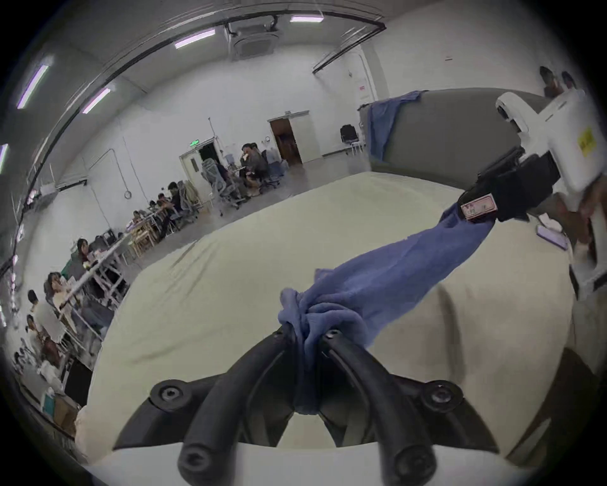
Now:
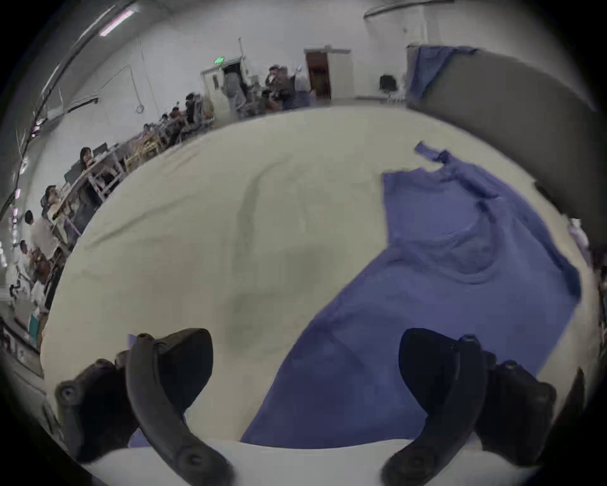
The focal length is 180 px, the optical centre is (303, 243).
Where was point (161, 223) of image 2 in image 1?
[212, 355]
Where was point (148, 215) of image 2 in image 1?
[191, 344]
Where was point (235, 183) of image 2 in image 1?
[260, 322]
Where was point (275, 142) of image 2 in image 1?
[275, 268]
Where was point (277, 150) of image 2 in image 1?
[280, 281]
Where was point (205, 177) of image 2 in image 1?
[230, 311]
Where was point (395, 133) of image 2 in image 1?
[366, 239]
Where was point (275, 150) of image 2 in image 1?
[279, 282]
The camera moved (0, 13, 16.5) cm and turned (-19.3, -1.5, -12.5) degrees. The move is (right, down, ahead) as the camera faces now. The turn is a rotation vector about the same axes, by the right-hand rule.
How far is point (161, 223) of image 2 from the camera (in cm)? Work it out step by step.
In image 1: (212, 355)
Lens distortion: too large to triangulate
Estimated depth ~ 26.3 cm
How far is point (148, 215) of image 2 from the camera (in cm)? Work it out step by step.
In image 1: (191, 344)
Lens distortion: too large to triangulate
Estimated depth ~ 30.4 cm
